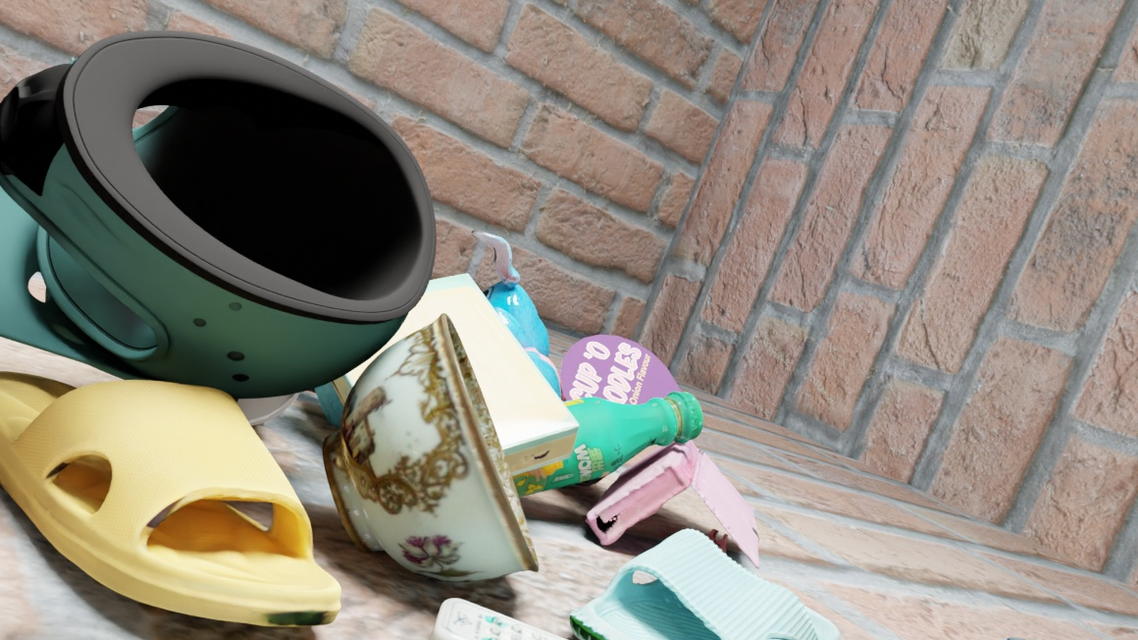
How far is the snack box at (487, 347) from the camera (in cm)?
69.0
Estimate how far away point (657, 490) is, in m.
0.763
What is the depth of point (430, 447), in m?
0.480
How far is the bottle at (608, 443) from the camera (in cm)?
74.7
